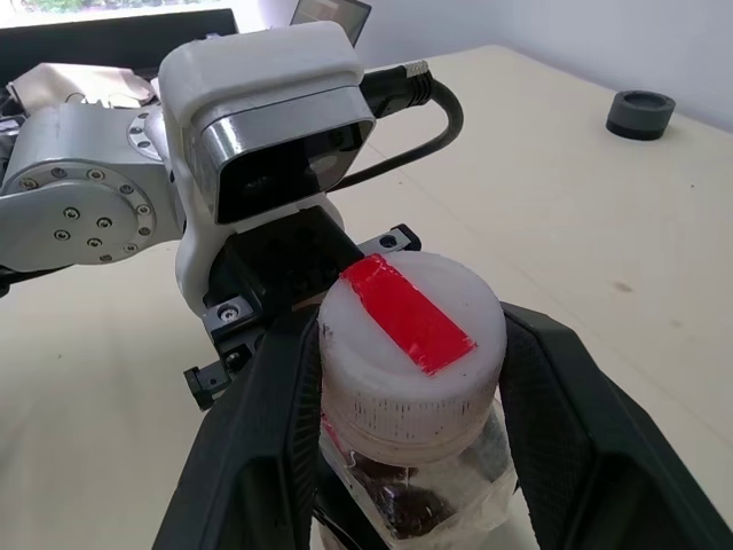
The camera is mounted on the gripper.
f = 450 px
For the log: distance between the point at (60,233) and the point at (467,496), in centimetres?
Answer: Somewhere around 18.3 cm.
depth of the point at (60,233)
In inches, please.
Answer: Maybe 7.3 in.
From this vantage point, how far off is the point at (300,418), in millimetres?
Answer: Estimated at 67 mm.
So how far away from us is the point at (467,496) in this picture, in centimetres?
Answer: The camera is 11.8 cm from the point at (467,496).
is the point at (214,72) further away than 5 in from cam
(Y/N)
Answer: N.
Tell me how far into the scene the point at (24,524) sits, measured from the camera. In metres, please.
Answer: Maybe 0.229 m.
